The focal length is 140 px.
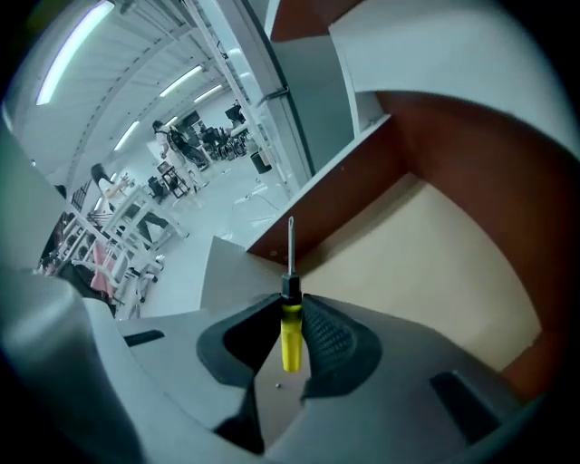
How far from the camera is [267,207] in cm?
122.1

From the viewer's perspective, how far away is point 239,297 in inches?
6.90

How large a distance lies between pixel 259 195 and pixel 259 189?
115 millimetres

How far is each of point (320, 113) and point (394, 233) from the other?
31.0 cm

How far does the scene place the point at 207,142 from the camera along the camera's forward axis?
344.7 centimetres

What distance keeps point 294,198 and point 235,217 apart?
137.5cm

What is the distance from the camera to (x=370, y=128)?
0.405ft

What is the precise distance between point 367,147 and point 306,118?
220 millimetres

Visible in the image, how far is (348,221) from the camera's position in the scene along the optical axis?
21.6 centimetres

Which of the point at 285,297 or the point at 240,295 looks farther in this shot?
the point at 240,295

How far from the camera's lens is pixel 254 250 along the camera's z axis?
0.722 ft

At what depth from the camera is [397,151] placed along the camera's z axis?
139 mm

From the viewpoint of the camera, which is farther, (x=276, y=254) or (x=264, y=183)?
(x=264, y=183)

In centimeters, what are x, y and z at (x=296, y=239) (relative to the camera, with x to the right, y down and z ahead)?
(1.0, 1.6, 22.3)

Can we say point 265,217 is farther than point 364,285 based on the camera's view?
Yes

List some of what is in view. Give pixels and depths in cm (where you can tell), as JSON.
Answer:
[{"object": "screwdriver", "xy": [290, 331], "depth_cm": 10.0}, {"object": "open drawer", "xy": [435, 262]}]

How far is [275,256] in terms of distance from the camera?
0.241m

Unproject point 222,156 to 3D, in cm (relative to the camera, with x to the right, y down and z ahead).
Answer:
(-201.6, -218.8, 355.7)
